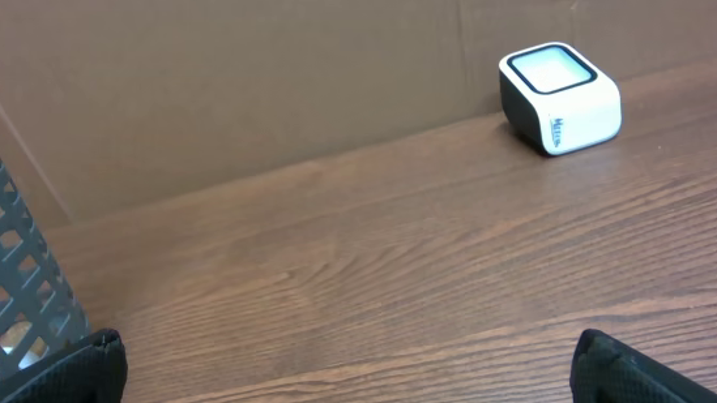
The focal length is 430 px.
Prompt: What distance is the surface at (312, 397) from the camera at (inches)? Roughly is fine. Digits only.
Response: 11

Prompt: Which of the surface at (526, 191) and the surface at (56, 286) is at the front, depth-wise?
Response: surface at (56, 286)

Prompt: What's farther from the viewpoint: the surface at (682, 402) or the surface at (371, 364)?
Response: surface at (371, 364)

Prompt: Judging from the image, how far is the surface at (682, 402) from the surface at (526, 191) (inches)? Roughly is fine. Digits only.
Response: 15

